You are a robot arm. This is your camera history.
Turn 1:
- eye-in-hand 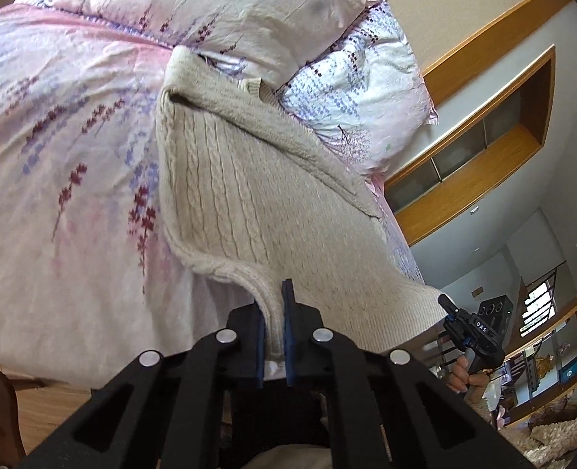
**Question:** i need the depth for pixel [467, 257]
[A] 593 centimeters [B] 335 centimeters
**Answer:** B

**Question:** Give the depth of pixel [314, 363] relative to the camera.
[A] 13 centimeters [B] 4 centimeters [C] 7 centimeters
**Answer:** C

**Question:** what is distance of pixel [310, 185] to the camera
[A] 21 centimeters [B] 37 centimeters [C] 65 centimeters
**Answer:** B

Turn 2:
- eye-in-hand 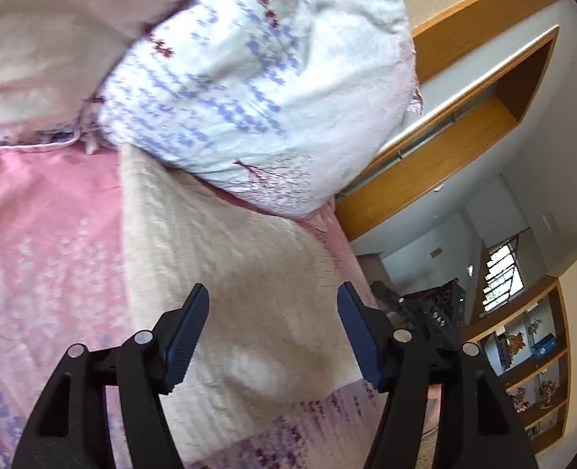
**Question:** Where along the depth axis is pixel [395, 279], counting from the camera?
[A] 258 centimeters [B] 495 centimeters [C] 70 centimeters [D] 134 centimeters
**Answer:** B

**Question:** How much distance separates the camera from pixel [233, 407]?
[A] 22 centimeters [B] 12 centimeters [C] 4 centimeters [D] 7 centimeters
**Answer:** B

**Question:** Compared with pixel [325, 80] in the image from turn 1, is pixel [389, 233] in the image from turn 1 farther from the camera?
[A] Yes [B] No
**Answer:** A

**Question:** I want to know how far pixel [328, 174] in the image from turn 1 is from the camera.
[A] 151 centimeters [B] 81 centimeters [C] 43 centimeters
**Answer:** C

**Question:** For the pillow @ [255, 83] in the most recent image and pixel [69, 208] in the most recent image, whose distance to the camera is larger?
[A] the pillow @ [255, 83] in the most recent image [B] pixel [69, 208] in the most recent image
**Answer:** A

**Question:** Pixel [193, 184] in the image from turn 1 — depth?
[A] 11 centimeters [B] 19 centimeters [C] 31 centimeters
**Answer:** B

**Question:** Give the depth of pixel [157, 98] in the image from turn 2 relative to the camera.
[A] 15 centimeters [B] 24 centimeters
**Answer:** A

